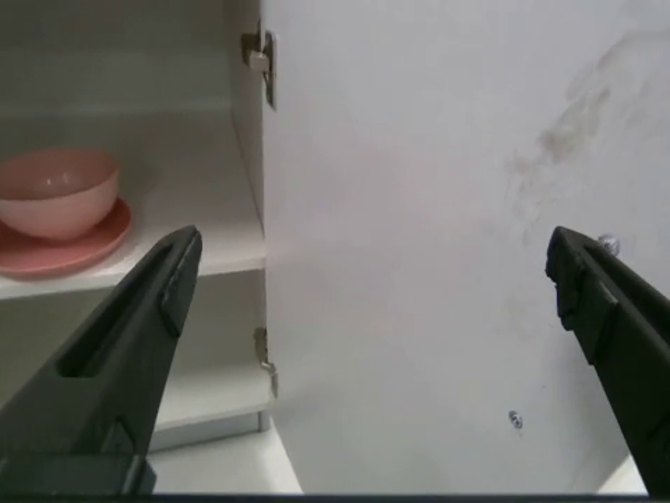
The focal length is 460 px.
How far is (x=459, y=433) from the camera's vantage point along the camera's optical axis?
245 millimetres

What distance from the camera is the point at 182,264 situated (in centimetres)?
11.1

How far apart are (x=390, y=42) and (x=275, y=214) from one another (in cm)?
26.8

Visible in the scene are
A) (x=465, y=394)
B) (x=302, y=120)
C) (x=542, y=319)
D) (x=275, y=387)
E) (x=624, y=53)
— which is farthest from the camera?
(x=275, y=387)

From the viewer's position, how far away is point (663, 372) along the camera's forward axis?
0.248ft

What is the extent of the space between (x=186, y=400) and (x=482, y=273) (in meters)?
0.627

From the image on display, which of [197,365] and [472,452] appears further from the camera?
[197,365]

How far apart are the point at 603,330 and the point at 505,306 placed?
0.100 metres

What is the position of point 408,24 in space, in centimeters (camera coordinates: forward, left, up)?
(21.0, -3.4, 10.6)

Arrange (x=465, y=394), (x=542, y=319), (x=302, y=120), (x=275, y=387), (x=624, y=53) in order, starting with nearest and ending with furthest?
(x=624, y=53) < (x=542, y=319) < (x=465, y=394) < (x=302, y=120) < (x=275, y=387)

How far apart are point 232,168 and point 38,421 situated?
65.9 cm

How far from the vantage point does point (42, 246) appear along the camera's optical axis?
20.15 inches

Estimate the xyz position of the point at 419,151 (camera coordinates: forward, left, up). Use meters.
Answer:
(0.223, -0.042, 0.049)

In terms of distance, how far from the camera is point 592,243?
0.356 feet

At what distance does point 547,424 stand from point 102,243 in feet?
1.613

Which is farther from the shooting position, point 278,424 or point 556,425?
point 278,424

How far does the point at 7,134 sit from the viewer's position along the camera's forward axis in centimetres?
72.7

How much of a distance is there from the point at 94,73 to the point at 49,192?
344 mm

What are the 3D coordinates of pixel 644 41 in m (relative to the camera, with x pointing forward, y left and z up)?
(0.121, -0.084, 0.057)

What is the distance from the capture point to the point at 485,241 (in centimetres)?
19.5

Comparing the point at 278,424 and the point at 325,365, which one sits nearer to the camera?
the point at 325,365

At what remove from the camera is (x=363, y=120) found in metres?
0.266

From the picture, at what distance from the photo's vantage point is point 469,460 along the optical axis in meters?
0.241
